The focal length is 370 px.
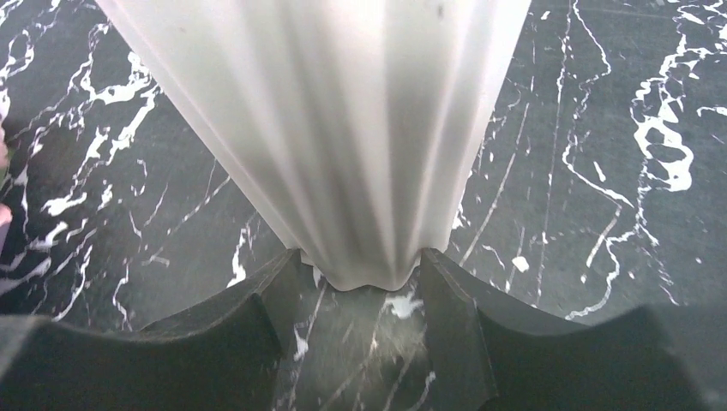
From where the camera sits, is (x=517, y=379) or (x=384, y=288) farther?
(x=384, y=288)

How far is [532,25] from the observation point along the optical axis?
0.747 feet

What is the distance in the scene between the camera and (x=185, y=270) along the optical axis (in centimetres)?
17.6

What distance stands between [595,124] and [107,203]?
0.261 metres

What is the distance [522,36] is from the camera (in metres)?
0.224

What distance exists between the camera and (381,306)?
0.162 metres

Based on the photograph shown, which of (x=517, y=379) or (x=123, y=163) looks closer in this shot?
(x=517, y=379)

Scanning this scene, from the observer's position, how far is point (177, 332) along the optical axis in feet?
0.224

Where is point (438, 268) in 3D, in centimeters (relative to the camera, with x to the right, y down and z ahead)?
(2.3, 1.8, 11.4)

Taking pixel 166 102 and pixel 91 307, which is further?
pixel 166 102

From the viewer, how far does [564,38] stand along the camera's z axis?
22.1 centimetres

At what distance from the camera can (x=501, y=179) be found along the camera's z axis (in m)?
0.183

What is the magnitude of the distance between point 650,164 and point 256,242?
196mm

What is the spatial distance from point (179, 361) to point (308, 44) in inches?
2.42

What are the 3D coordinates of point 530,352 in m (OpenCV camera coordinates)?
(0.023, 0.020, 0.051)

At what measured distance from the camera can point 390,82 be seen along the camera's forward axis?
0.084m

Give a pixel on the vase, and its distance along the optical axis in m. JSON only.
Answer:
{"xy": [343, 128], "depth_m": 0.095}
